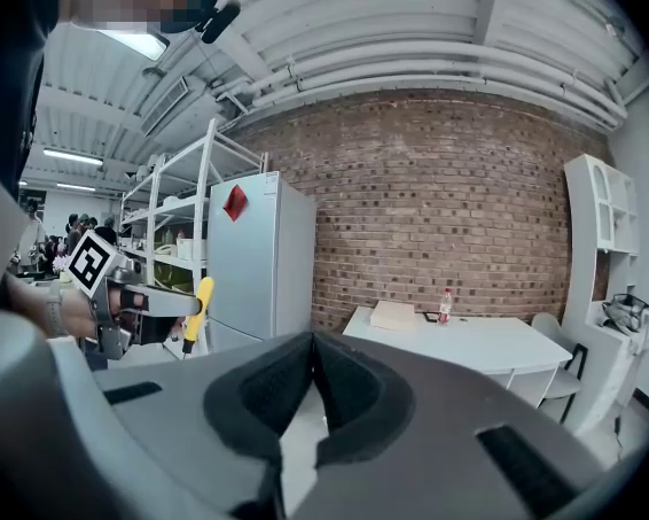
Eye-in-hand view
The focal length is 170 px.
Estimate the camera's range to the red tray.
I don't see a red tray.
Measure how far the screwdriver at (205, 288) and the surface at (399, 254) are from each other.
I get 117.8 cm.
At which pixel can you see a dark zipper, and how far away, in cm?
I don't see any dark zipper in this image.
